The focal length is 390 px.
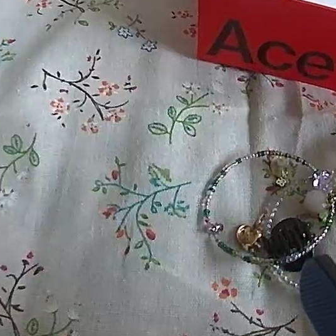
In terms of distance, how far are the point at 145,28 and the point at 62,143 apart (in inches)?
3.76

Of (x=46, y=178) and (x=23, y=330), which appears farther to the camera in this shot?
(x=46, y=178)

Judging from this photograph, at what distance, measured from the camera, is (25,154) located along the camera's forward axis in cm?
19.1

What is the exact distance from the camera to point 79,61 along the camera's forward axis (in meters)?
0.218

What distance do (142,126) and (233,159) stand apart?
0.050 meters

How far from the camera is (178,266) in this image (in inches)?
6.60

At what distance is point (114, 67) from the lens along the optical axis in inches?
8.67

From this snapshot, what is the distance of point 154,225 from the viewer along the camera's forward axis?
0.581 ft

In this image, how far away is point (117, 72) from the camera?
0.719ft

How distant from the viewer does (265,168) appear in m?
0.193

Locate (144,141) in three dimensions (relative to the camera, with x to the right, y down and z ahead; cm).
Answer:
(-1.2, -1.4, 19.7)

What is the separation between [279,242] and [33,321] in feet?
0.373

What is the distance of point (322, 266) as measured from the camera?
0.102 meters

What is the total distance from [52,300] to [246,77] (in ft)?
0.531

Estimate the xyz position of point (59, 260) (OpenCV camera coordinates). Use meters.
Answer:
(-0.049, 0.043, 0.168)

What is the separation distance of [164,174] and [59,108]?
2.71 inches

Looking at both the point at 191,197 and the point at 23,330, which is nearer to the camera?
the point at 23,330

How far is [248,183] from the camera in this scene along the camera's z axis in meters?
0.190

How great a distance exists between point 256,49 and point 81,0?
13.1 cm

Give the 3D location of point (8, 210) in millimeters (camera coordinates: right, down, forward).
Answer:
(-78, 21, 179)
